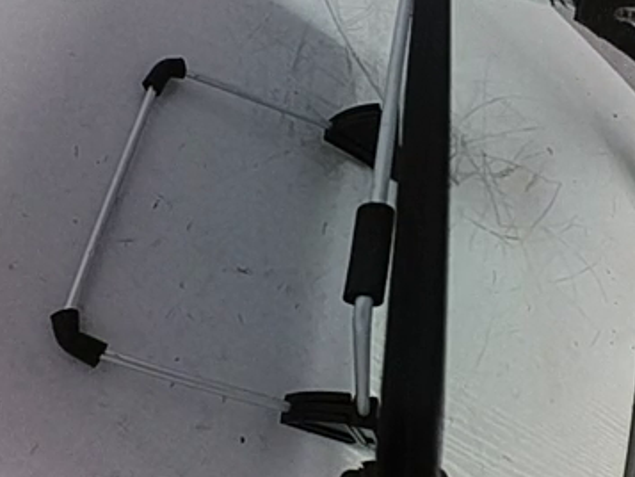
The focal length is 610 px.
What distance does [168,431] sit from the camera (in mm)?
233

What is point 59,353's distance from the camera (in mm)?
224

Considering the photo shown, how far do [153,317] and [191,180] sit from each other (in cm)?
7.1

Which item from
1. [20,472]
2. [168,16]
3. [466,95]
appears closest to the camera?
[20,472]

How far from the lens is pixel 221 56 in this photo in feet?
1.07

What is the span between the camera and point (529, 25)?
52.8 centimetres

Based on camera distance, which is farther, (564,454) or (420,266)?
(564,454)

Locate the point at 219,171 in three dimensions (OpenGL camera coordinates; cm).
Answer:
(-4.9, 3.2, -29.6)

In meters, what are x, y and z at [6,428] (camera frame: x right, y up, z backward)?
(-0.118, -0.072, -0.202)

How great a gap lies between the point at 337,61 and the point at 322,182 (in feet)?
0.31

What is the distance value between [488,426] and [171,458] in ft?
0.56

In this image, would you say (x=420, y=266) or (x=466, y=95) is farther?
(x=466, y=95)

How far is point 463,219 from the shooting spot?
1.201ft

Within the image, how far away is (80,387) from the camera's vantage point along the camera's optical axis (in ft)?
0.73

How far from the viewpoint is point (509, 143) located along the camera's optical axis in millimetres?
426

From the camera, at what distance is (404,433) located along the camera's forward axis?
0.07 m

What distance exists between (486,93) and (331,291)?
23.1cm

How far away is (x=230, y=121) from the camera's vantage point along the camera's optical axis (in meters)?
0.31

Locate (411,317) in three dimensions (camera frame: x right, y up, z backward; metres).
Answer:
(0.011, -0.009, -0.070)

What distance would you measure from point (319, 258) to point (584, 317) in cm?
20.4

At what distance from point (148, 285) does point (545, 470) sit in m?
0.24

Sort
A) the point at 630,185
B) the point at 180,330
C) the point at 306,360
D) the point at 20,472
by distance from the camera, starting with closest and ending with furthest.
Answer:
1. the point at 20,472
2. the point at 180,330
3. the point at 306,360
4. the point at 630,185

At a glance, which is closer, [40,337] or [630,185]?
[40,337]
